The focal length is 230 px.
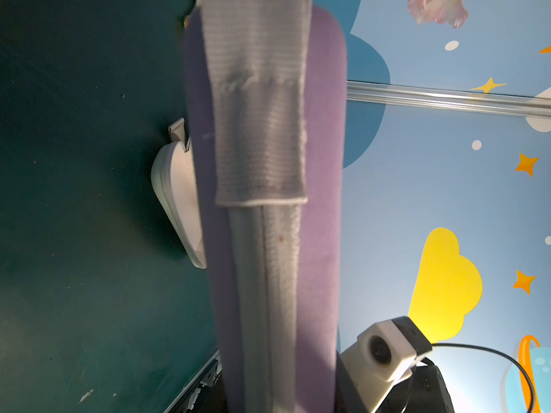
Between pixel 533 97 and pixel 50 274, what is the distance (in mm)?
952

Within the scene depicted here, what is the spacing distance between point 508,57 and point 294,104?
0.699m

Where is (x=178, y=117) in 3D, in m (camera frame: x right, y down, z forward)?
(-0.114, -0.096, 0.281)

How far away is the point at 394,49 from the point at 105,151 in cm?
58.5

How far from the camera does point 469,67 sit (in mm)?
532

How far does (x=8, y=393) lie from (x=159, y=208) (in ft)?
0.573

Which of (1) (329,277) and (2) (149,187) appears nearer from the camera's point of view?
(1) (329,277)

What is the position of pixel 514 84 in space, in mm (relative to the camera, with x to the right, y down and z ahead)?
(559, -266, 549)

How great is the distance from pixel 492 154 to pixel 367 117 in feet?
1.123

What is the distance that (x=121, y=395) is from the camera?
0.258m

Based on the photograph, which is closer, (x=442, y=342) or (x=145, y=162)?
(x=145, y=162)

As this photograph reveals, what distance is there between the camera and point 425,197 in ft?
2.098

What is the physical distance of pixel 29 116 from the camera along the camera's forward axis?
0.490ft

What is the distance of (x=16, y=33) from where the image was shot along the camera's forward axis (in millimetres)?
141

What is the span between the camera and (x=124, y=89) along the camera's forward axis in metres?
0.210

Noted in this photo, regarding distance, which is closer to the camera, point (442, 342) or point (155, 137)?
point (155, 137)

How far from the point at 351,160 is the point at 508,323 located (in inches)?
23.27

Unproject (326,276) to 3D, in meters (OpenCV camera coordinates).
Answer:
(0.014, 0.018, 0.060)

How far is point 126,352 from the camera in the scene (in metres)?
0.256

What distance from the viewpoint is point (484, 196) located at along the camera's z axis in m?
0.618

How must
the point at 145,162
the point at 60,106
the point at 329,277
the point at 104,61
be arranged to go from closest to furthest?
the point at 329,277 < the point at 60,106 < the point at 104,61 < the point at 145,162

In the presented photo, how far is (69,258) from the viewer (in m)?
0.182

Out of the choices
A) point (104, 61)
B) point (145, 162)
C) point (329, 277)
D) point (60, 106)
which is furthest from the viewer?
point (145, 162)
